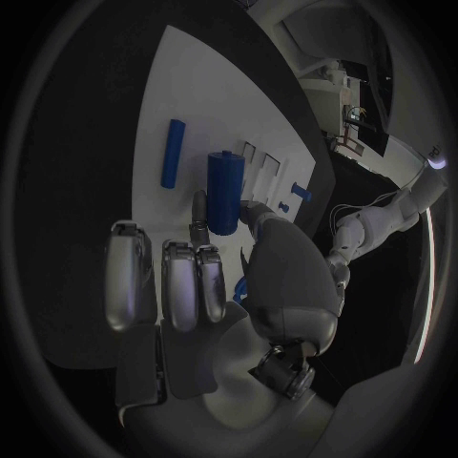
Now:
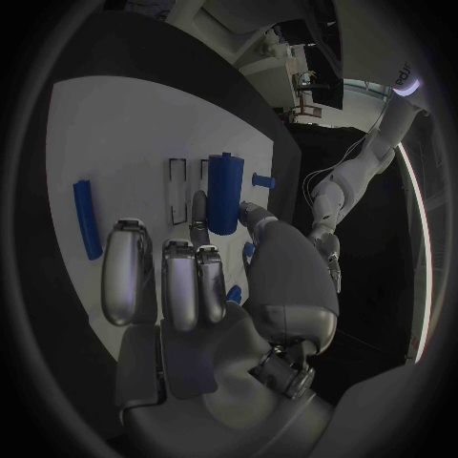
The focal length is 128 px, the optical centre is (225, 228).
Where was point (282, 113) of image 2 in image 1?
[326, 137]
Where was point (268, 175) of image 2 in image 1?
[305, 188]
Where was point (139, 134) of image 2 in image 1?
[223, 109]
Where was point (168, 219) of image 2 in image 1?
hidden
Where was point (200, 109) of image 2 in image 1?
[269, 111]
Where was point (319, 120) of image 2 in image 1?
[358, 158]
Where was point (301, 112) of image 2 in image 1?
[344, 143]
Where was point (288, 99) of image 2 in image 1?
[334, 126]
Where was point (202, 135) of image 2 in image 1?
[266, 132]
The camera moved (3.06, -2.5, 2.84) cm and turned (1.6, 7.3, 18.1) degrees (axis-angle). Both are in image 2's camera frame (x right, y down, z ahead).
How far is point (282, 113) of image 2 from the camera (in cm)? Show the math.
In image 1: (326, 137)
Lens distortion: too large to triangulate
Depth ~ 128.8 cm
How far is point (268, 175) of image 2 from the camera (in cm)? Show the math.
In image 1: (305, 188)
Lens distortion: too large to triangulate
Depth ~ 29.6 cm
